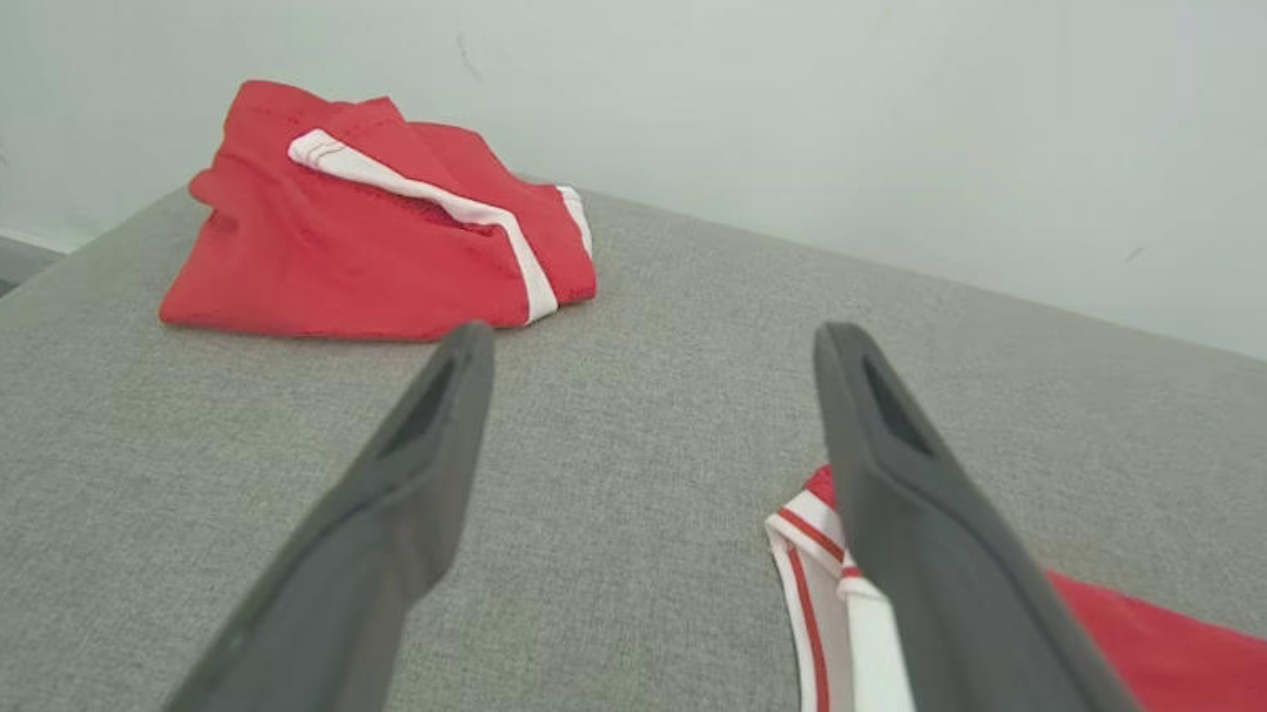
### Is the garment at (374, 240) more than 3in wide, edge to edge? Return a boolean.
True

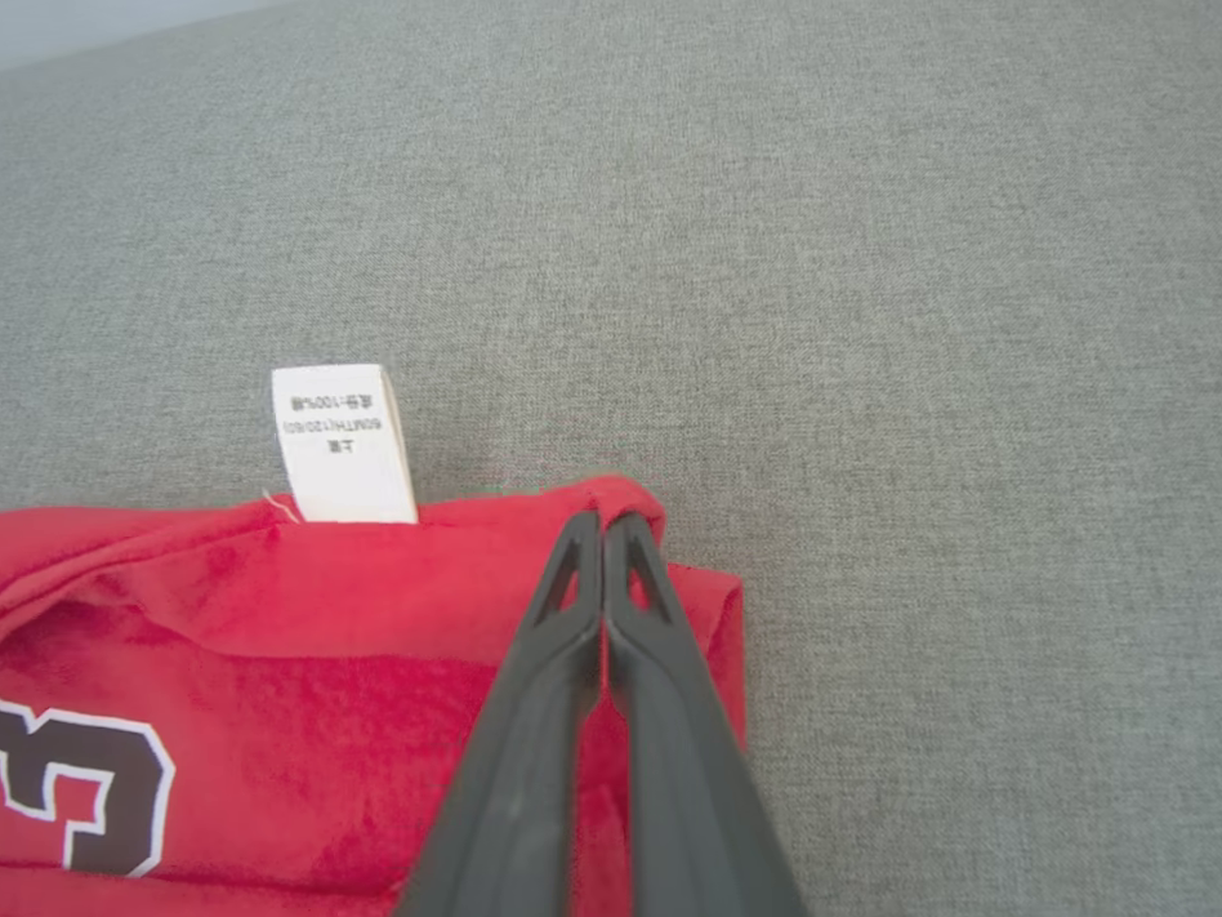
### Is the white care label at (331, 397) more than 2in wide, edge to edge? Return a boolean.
False

